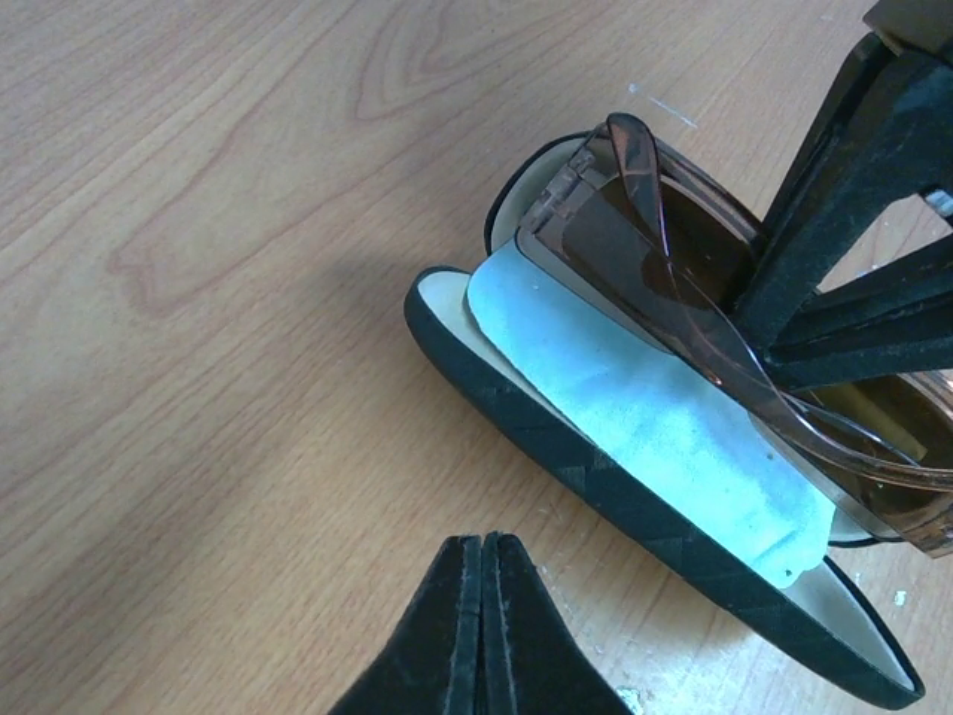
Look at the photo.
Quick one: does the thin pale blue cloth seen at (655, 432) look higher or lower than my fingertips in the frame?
Higher
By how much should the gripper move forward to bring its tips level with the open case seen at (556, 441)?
3.6 cm
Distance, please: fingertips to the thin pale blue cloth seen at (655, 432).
9.8 cm
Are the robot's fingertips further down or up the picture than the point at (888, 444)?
Down
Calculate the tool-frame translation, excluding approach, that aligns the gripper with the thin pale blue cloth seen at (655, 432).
Right by 5.3 cm / down by 2.2 cm
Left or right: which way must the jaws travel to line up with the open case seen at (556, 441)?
Right
